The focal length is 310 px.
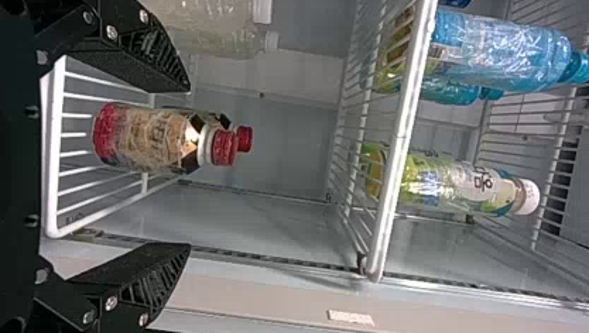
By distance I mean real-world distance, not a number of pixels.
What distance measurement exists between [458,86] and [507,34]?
0.444ft

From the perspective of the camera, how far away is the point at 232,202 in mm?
500

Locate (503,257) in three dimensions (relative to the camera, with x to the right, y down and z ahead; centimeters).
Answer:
(29.5, 12.9, 42.7)

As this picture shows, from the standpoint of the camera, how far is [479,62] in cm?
29.3

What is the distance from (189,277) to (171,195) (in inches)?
10.15

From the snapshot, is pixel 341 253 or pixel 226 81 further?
pixel 226 81

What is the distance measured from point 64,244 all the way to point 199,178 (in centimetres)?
31.2

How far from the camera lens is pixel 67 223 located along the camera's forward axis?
0.288 meters

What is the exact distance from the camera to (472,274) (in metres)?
0.350

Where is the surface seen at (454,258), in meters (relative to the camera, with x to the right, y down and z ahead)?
(0.208, 0.121, 0.395)

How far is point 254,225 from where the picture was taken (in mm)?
410

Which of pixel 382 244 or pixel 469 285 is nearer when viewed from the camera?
pixel 382 244

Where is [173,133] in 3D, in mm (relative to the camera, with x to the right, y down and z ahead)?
(-116, -32, 294)

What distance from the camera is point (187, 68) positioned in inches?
21.51

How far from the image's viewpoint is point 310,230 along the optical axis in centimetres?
41.9

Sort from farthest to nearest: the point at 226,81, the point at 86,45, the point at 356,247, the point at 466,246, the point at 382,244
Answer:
the point at 226,81
the point at 466,246
the point at 356,247
the point at 382,244
the point at 86,45

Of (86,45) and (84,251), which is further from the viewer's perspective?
(84,251)

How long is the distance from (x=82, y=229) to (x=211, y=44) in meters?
0.267

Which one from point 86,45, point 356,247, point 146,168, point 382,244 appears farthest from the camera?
point 356,247

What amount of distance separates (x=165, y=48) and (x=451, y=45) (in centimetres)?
25.5

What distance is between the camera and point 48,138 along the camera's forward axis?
0.826ft

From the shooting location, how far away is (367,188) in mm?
338

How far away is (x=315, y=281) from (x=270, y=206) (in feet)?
0.747
